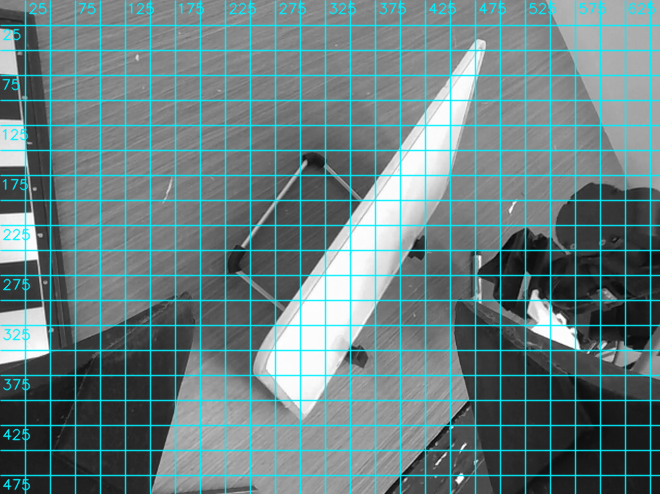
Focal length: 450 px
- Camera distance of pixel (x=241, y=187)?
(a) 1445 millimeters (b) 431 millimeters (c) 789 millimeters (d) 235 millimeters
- b
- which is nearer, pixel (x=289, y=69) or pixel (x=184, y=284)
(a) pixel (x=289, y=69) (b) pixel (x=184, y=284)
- b
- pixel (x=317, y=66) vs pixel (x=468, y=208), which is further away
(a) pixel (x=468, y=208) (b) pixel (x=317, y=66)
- a
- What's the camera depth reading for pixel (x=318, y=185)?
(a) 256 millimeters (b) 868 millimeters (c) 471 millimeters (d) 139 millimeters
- c
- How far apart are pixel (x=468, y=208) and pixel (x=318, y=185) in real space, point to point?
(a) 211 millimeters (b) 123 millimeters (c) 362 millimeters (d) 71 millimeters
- a
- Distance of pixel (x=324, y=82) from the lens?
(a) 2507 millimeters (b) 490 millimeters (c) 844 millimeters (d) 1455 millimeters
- b
